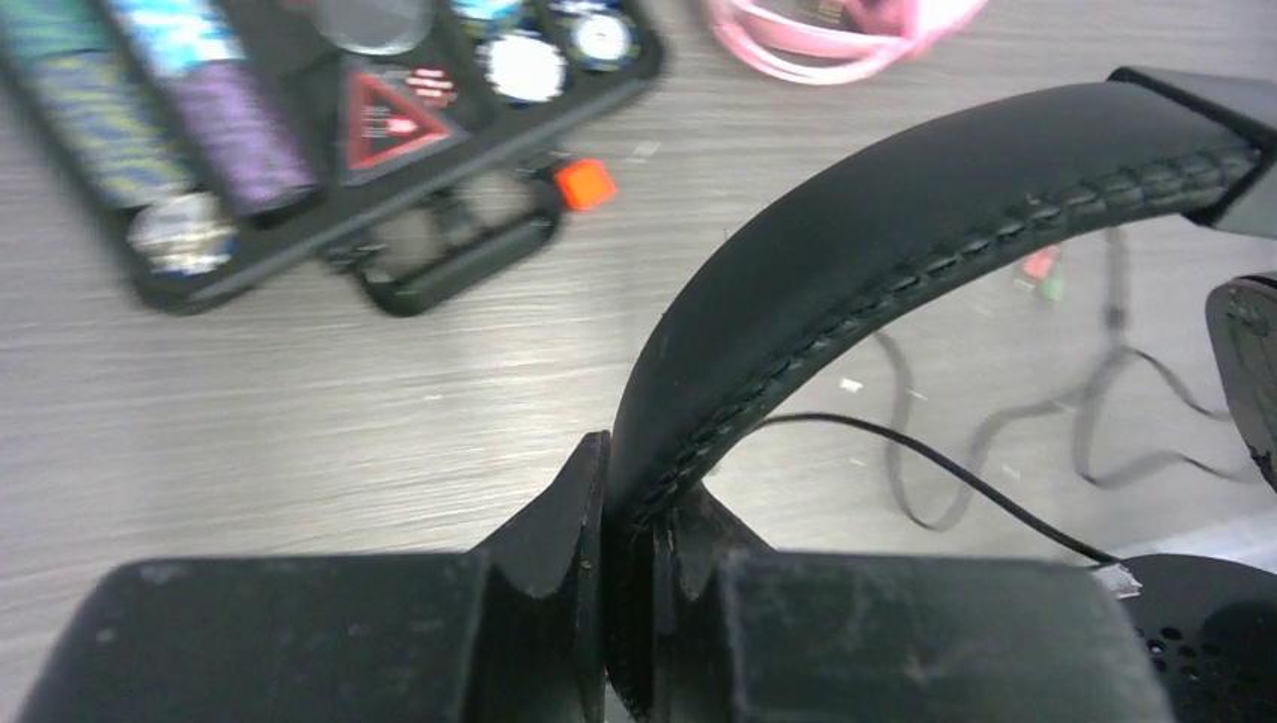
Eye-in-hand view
Does the small orange cube near (583, 179) measure more than 7 cm in width?
(a) Yes
(b) No
b
I'm trying to figure out the layout here. Is the pink headphones on the left or the right of the small orange cube near (583, 179) in the photo?
(a) right
(b) left
a
Vertically in the image, from the small orange cube near (583, 179) to the pink headphones: up or down?
(a) up
(b) down
a
